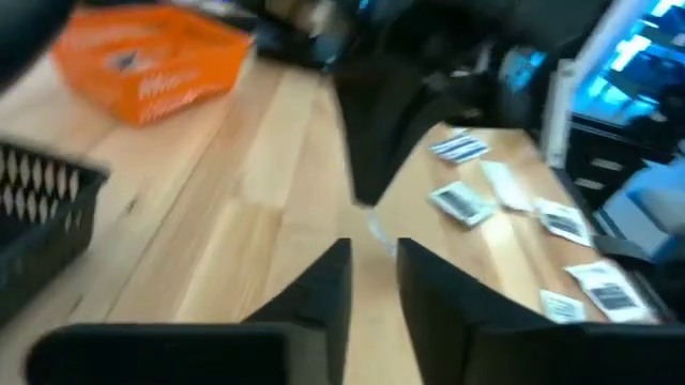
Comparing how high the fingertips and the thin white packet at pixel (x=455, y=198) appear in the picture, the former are lower.
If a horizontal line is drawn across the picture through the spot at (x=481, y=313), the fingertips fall above it.
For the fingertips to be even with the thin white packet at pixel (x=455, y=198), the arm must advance 0.23 m.
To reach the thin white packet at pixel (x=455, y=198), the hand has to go right.
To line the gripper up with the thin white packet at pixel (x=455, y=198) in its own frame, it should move 0.10 m to the right and 0.07 m down.
